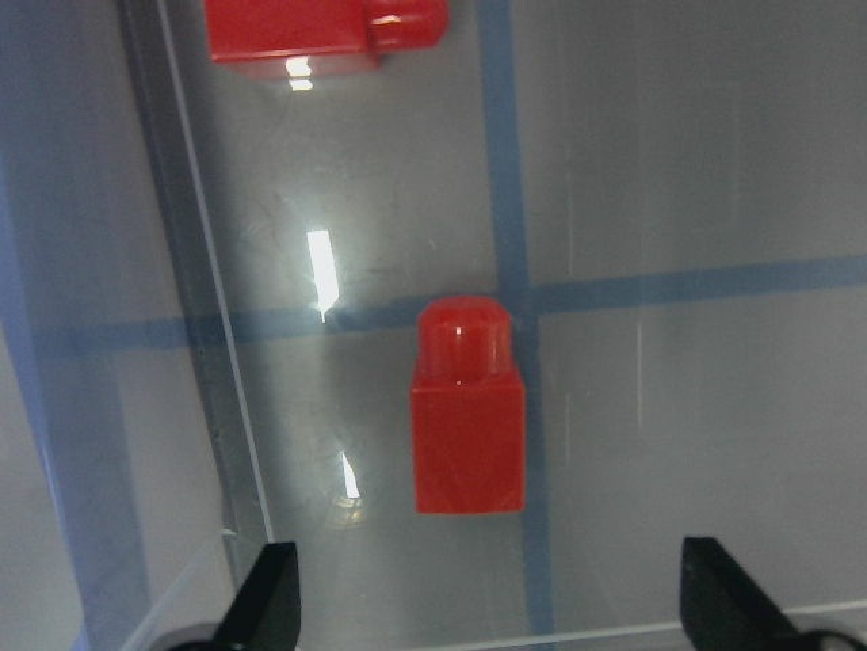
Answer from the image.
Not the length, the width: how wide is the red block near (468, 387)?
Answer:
30 mm
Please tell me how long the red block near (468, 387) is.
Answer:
60 mm
